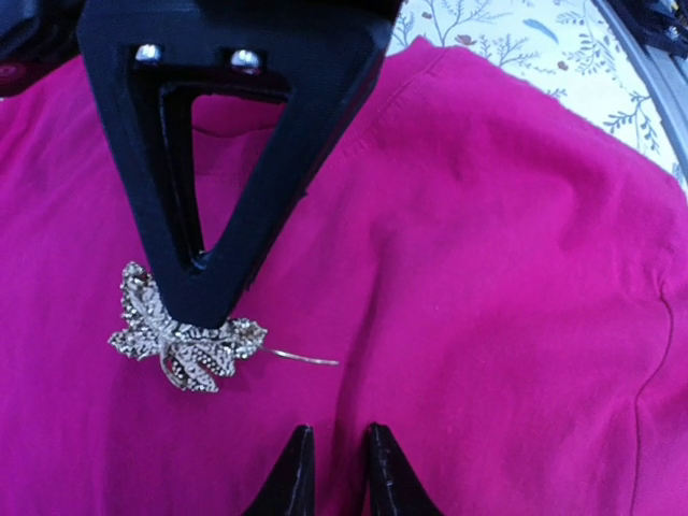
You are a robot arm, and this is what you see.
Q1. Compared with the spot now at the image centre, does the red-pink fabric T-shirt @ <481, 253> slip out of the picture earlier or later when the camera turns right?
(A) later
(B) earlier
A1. A

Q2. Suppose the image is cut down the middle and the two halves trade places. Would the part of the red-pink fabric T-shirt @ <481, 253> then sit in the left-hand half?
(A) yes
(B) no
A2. A

